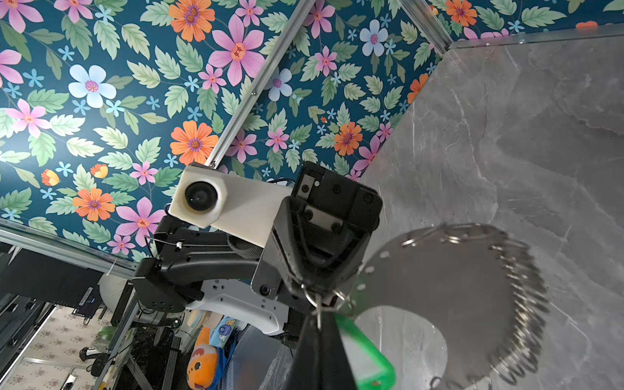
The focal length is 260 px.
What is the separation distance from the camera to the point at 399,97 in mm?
795

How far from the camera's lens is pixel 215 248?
1.151 ft

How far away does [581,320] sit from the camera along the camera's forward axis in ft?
0.990

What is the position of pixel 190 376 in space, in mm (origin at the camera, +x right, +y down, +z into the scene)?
(-401, 563, 896)

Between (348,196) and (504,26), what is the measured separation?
0.654m

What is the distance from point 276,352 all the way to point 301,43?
2.623ft

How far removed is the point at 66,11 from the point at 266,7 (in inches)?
16.32

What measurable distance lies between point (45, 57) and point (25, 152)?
0.211 metres

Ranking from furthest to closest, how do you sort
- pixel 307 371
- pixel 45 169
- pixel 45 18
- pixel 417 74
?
pixel 417 74 > pixel 45 169 > pixel 45 18 > pixel 307 371

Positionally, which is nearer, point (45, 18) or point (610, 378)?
point (610, 378)

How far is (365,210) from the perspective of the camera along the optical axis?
196 millimetres

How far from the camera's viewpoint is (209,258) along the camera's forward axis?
343 millimetres

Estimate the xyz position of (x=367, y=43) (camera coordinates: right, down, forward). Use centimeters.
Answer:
(16.2, -40.8, 70.5)

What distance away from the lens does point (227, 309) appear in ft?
1.558

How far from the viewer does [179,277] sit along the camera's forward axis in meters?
0.353

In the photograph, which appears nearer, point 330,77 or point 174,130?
point 174,130

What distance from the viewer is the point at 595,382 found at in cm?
27.7

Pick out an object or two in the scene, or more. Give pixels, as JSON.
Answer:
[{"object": "grey hoop", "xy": [451, 296]}, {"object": "green tag", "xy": [371, 354]}]
